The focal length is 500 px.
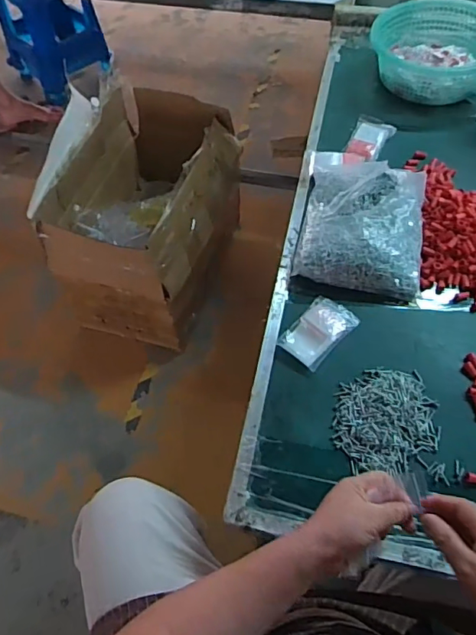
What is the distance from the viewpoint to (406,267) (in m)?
0.781

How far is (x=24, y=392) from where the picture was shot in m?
1.500

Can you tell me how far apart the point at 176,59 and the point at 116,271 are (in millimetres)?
1571

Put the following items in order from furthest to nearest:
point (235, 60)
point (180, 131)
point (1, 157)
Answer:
point (235, 60)
point (1, 157)
point (180, 131)

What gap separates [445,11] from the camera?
1.112 metres

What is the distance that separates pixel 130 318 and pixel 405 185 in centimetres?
93.8

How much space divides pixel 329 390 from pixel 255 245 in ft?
3.939

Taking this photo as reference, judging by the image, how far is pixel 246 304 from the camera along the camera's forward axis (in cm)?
174.8

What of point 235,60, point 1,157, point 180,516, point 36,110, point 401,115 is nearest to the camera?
point 180,516

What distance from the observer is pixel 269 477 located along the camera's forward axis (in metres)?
0.650

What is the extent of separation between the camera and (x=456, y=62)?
1035 mm

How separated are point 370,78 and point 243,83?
140.2 centimetres

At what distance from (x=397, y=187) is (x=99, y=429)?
1089mm

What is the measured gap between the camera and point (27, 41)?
2.209 metres

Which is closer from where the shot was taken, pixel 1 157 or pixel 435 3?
pixel 435 3

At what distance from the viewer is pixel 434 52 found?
104.5 centimetres

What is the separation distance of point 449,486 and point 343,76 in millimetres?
918

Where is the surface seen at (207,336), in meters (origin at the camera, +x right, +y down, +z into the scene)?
(-0.102, 0.062, 1.640)

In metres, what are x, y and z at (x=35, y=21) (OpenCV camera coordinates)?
(-0.878, -1.284, 2.152)

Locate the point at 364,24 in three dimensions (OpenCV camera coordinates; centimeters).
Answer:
(30.6, -70.8, 119.7)

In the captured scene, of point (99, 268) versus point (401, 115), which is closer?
point (401, 115)

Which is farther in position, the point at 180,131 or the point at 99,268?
the point at 180,131

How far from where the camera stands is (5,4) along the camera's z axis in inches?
85.39
